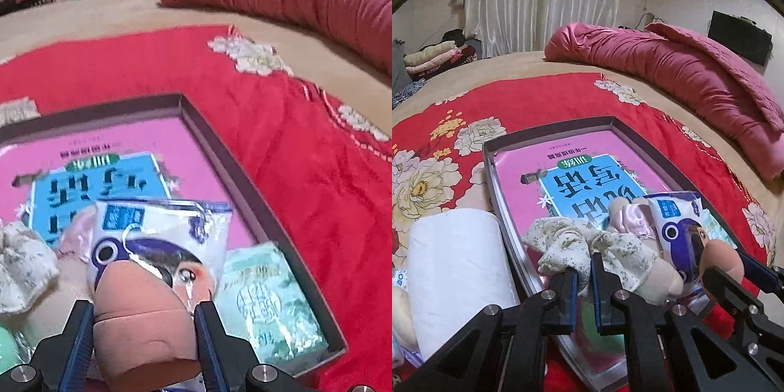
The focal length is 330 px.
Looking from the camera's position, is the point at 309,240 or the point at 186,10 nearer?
the point at 309,240

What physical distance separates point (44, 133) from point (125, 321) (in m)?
0.29

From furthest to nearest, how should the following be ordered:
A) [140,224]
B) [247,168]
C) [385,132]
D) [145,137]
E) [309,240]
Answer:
[385,132]
[145,137]
[247,168]
[309,240]
[140,224]

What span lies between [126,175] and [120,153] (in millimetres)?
34

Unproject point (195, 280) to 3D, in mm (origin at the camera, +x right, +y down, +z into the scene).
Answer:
(0, 41, 160)

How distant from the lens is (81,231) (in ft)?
0.60

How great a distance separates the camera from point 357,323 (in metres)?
0.18

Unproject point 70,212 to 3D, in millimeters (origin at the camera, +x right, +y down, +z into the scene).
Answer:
(-99, 12, 250)

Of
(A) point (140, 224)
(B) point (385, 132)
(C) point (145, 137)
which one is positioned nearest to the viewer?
(A) point (140, 224)

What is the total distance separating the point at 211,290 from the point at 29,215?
0.558 feet

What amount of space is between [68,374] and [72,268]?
0.323ft

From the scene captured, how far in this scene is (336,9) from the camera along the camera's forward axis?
0.59 m

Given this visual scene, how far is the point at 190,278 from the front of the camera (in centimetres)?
15.9

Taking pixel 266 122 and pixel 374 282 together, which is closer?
pixel 374 282

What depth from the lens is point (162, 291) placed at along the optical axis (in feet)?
0.37

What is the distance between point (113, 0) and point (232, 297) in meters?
1.43

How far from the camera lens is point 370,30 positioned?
51.7cm

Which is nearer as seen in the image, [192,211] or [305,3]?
[192,211]

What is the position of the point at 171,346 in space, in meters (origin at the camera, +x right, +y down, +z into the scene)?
(-0.007, 0.049, 0.100)

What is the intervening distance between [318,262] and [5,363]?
19.9cm

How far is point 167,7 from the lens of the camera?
997 millimetres

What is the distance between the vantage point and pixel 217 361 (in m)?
0.08

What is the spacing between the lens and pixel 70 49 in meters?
0.58
